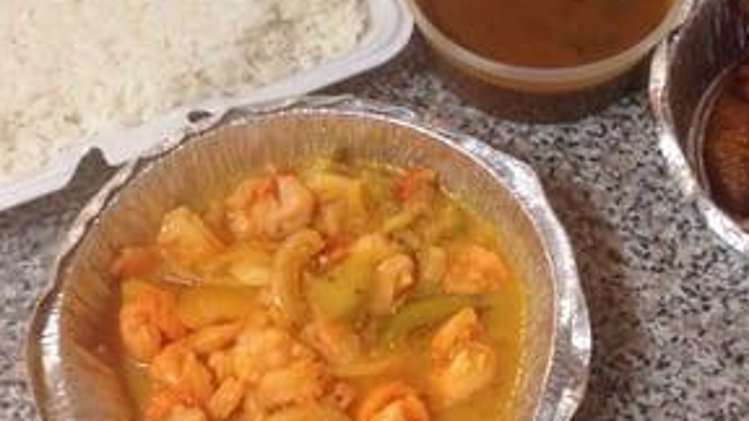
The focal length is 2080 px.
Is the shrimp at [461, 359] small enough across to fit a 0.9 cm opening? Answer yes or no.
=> No.
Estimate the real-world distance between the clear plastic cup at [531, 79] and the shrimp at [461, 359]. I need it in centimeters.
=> 12.0
